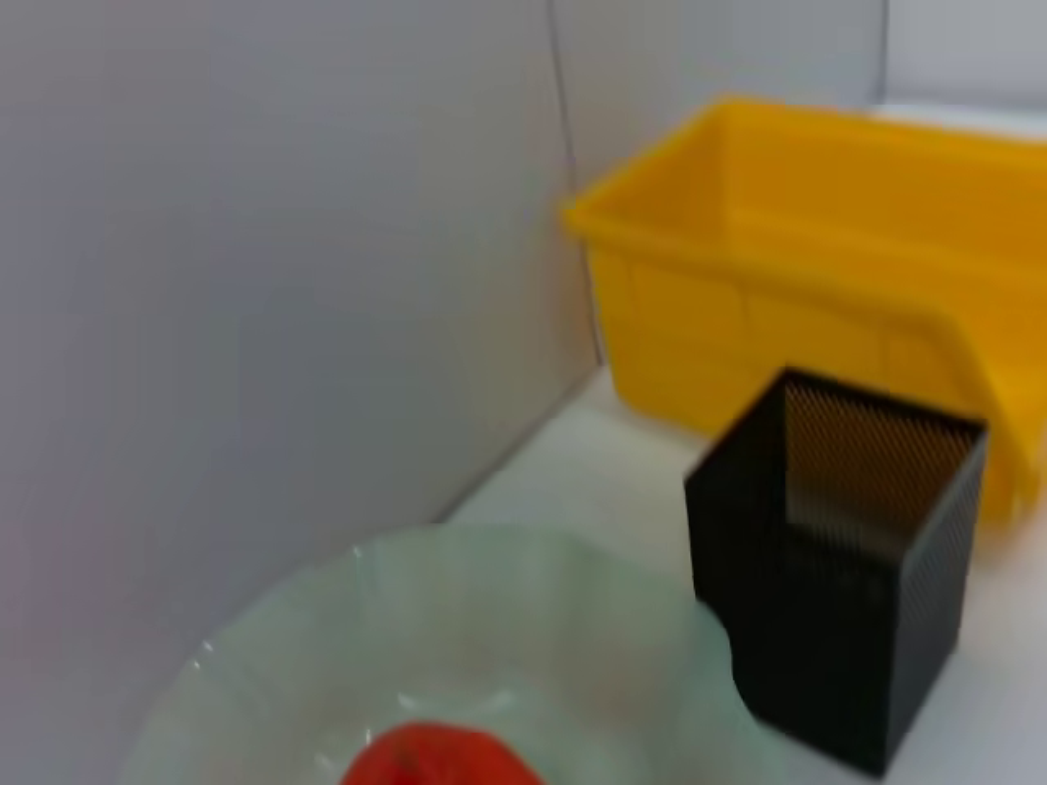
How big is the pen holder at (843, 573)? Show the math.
True span: about 13.0 cm
Edges: (772, 727), (869, 391)
Apparent span = sqrt((869 - 772)^2 + (727 - 391)^2) = 350 px
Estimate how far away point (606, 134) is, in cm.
51.2
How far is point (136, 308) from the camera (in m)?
0.334
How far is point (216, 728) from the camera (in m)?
0.364
